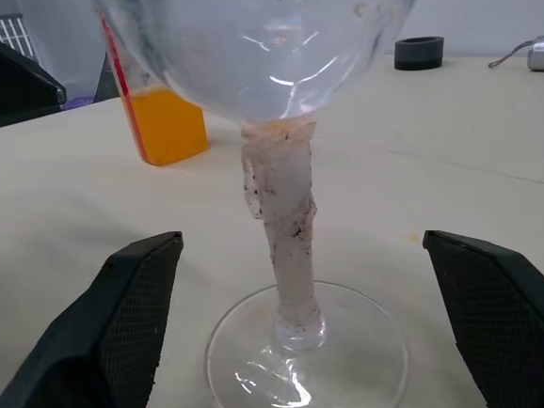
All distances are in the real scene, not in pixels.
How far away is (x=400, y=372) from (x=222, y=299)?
74 mm

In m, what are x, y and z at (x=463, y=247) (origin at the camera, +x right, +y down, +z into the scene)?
(0.043, 0.010, 0.084)

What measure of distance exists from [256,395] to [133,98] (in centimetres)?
24.5

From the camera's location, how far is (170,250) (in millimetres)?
89

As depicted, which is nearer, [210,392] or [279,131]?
[279,131]

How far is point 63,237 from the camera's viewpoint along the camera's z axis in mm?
219

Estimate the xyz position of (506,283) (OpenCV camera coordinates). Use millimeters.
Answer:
(43, 15, 68)

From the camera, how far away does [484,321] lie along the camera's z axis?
0.07m

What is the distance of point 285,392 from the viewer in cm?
11.5

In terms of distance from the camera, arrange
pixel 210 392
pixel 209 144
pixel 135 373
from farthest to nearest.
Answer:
pixel 209 144
pixel 210 392
pixel 135 373

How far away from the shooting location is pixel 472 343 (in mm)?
79

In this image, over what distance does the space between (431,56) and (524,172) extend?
0.34 m

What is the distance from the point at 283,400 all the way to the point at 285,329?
2.3 cm

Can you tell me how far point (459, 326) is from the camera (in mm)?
85

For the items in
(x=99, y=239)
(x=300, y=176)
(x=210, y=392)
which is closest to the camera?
(x=300, y=176)

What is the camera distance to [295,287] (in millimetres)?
111

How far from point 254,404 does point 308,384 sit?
0.058ft

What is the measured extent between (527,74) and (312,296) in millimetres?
449

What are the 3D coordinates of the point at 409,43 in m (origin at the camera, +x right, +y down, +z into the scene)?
(0.189, -0.220, 0.511)

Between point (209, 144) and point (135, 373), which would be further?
point (209, 144)

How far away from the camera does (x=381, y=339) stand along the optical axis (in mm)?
128

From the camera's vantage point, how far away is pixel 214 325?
143 mm
